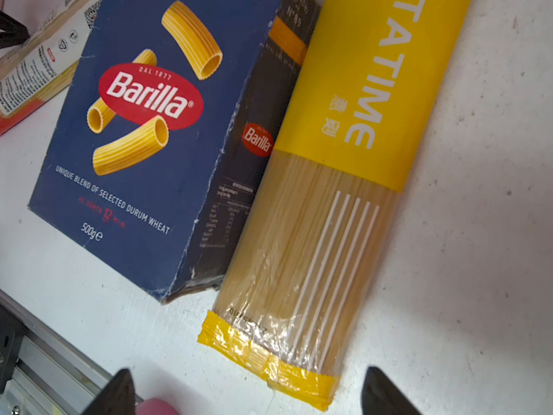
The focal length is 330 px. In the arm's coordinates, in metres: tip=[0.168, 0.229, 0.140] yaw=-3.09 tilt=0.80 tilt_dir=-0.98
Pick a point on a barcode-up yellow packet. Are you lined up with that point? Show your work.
Barcode-up yellow packet: pixel (279, 322)
Where the gripper would land, going straight down: (328, 325)
Offset right in the image: about -0.027 m
Offset up in the image: about 0.001 m
Image right, in the arm's axes = (cos(yaw), sin(yaw)) = (cos(-3.09), sin(-3.09)) = (-0.999, -0.052)
Image up, in the arm's axes = (-sin(yaw), cos(yaw)) = (0.052, -0.999)
Move = offset right * image right + offset up * image up = -0.027 * (-0.999, -0.052) + 0.001 * (0.052, -0.999) = (0.027, 0.000) m
Goal = tip + move = (0.168, 0.229) + (0.027, 0.000) = (0.195, 0.229) m
Length of the move = sqrt(0.027^2 + 0.000^2) = 0.027 m
Lined up (within 0.02 m)? 0.027 >= 0.02, so no
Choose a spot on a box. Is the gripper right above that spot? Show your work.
Box: pixel (193, 54)
Where the gripper would land, going straight down: (328, 325)
Offset right in the image: about -0.060 m
Offset up in the image: about 0.148 m
Image right, in the arm's axes = (cos(yaw), sin(yaw)) = (cos(-3.09), sin(-3.09)) = (-0.999, -0.052)
Image up, in the arm's axes = (-sin(yaw), cos(yaw)) = (0.052, -0.999)
Move = offset right * image right + offset up * image up = -0.060 * (-0.999, -0.052) + 0.148 * (0.052, -0.999) = (0.068, -0.145) m
Goal = tip + move = (0.168, 0.229) + (0.068, -0.145) = (0.236, 0.084) m
Length of the move = sqrt(0.068^2 + (-0.145)^2) = 0.160 m
Lined up (within 0.02 m)? 0.160 >= 0.02, so no
